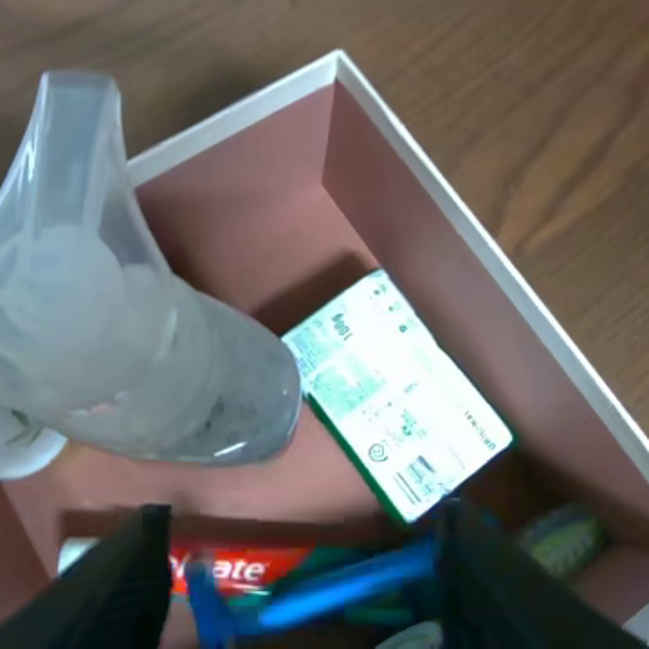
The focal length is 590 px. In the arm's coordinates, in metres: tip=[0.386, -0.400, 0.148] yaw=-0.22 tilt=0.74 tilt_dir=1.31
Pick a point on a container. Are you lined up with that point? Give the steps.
Container: pixel (530, 309)
Going straight down, the gripper lands at: (272, 512)
Error right in the image ≈ 0.071 m
Error up in the image ≈ 0.058 m
Image right, in the arm's axes = (cos(yaw), sin(yaw)) = (cos(-0.22), sin(-0.22)) = (0.976, -0.218)
Image up, in the arm's axes = (-sin(yaw), cos(yaw)) = (0.218, 0.976)
Move = error right × image right + error up × image up = 0.071 × (0.976, -0.218) + 0.058 × (0.218, 0.976) = (0.082, 0.041) m
Target = tip + move = (0.386, -0.400) + (0.082, 0.041) = (0.468, -0.359) m
Distance to move = √(0.082² + 0.041²) = 0.092 m
Lined up (within 0.02 m)? 0.092 ≥ 0.02, so no
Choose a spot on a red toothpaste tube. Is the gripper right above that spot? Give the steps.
Red toothpaste tube: pixel (233, 572)
Going straight down, the gripper lands at: (272, 512)
Error right in the image ≈ -0.014 m
Error up in the image ≈ -0.021 m
Image right, in the arm's axes = (cos(yaw), sin(yaw)) = (cos(-0.22), sin(-0.22)) = (0.976, -0.218)
Image up, in the arm's axes = (-sin(yaw), cos(yaw)) = (0.218, 0.976)
Move = error right × image right + error up × image up = -0.014 × (0.976, -0.218) + (-0.021) × (0.218, 0.976) = (-0.018, -0.017) m
Target = tip + move = (0.386, -0.400) + (-0.018, -0.017) = (0.368, -0.417) m
Distance to move = √((-0.018)² + (-0.017)²) = 0.025 m
Lined up (within 0.02 m)? 0.025 ≥ 0.02, so no
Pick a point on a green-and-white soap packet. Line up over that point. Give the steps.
Green-and-white soap packet: pixel (404, 406)
Going straight down, the gripper lands at: (272, 512)
Error right in the image ≈ 0.048 m
Error up in the image ≈ 0.038 m
Image right, in the arm's axes = (cos(yaw), sin(yaw)) = (cos(-0.22), sin(-0.22)) = (0.976, -0.218)
Image up, in the arm's axes = (-sin(yaw), cos(yaw)) = (0.218, 0.976)
Move = error right × image right + error up × image up = 0.048 × (0.976, -0.218) + 0.038 × (0.218, 0.976) = (0.055, 0.027) m
Target = tip + move = (0.386, -0.400) + (0.055, 0.027) = (0.441, -0.373) m
Distance to move = √(0.055² + 0.027²) = 0.061 m
Lined up already (within 0.02 m)? 0.061 ≥ 0.02, so no
